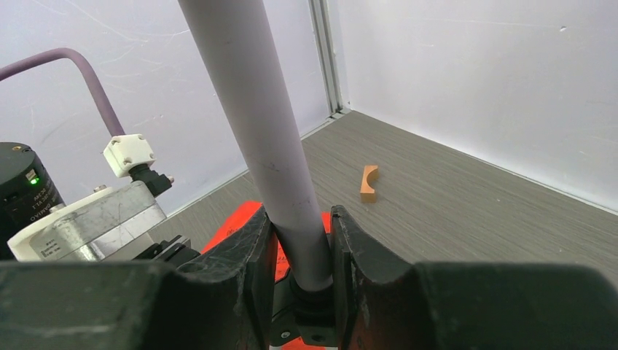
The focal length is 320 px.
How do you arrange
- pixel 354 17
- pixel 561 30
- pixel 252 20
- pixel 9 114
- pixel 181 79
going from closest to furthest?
pixel 252 20, pixel 561 30, pixel 9 114, pixel 181 79, pixel 354 17

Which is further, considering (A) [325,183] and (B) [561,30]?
(A) [325,183]

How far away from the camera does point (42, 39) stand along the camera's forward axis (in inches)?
18.63

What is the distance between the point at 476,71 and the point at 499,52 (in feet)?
0.16

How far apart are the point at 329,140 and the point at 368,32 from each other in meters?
0.25

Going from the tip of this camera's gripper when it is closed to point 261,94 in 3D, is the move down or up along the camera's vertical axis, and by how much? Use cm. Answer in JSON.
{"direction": "up", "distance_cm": 4.0}

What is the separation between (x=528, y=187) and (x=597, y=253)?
13.3cm

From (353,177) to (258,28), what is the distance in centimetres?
54.7

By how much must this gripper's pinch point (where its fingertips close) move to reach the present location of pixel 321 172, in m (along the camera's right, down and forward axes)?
(0.024, -0.024, 0.505)

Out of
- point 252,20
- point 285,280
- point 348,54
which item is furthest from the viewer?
point 348,54

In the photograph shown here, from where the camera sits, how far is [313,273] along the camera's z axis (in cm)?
13.2

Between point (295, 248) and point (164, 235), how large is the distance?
0.56 metres

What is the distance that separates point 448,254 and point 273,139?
42.7 centimetres

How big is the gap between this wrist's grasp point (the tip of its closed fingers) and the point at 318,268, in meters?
0.03

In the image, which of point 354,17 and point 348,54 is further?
point 348,54

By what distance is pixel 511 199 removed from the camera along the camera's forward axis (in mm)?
498

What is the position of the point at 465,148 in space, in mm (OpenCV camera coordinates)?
(302, -54, 613)

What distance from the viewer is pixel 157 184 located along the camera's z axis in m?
0.17

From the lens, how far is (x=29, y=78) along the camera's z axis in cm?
48.4

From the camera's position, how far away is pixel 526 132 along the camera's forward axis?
0.51m

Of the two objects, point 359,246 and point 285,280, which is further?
point 285,280

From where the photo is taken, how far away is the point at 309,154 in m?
0.71

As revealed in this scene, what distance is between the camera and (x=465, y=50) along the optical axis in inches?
20.54

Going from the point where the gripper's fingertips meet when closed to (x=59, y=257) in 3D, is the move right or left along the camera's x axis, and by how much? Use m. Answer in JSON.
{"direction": "left", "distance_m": 0.109}

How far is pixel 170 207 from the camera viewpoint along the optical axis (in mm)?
693

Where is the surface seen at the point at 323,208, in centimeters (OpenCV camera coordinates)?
(2.4, 6.0, 57.3)

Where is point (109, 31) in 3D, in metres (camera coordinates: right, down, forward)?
(-0.334, -0.239, 0.518)
